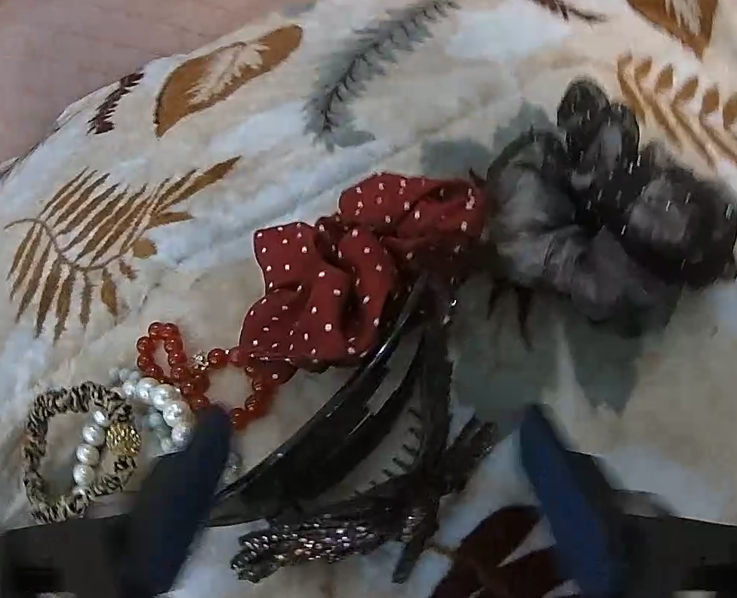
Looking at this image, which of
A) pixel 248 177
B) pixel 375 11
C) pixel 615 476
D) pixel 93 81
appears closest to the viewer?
pixel 615 476

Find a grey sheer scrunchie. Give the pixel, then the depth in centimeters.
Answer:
[597,213], 13.2 centimeters

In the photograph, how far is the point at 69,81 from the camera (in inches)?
14.77

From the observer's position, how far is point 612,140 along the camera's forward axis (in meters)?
0.134

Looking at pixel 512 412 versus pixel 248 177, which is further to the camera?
pixel 248 177

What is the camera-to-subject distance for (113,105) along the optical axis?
1.133ft

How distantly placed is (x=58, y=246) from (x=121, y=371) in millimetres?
118

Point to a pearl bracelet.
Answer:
(137, 416)

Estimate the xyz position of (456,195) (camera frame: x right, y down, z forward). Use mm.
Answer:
(27, -32, 138)

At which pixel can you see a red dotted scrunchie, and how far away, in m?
(365, 274), 0.127 m

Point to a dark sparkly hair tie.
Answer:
[334, 537]

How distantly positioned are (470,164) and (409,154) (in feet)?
0.101

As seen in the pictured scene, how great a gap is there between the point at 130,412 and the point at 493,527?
0.131m

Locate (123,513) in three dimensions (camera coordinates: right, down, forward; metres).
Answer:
(-0.043, 0.038, 0.067)

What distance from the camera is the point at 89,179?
0.268 metres

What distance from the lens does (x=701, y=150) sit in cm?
18.8

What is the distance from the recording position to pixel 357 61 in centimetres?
29.0

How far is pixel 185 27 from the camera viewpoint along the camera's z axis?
40.4cm

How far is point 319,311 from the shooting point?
121 millimetres

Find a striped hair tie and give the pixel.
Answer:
[74, 458]

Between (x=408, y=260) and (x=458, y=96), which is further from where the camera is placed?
(x=458, y=96)

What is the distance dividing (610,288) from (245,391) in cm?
12.9
